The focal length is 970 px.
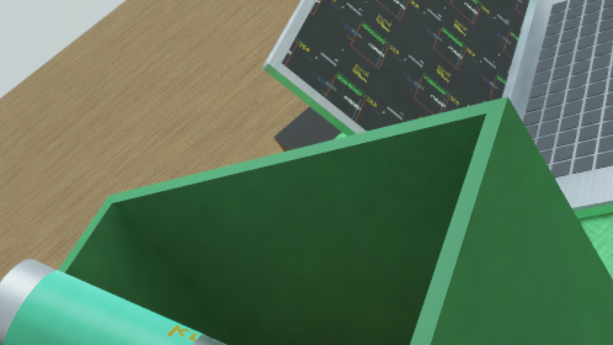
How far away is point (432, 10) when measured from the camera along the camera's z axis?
0.86m

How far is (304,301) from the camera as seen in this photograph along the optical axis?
0.66m

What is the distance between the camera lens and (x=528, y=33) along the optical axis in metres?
0.94

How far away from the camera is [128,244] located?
0.66 metres

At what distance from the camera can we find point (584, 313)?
509 millimetres

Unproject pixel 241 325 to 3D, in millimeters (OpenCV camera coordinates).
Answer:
(-46, 110, 704)

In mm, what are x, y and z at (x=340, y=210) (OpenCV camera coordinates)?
(20, 22, 575)

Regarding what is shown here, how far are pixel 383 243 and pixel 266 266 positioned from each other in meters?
0.10

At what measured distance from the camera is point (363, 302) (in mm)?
633

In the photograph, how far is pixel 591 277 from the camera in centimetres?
52.6

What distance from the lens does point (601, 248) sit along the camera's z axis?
0.69m

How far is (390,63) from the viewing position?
794 mm

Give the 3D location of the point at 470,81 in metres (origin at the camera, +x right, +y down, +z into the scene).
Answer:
(0.145, -0.080, 0.847)
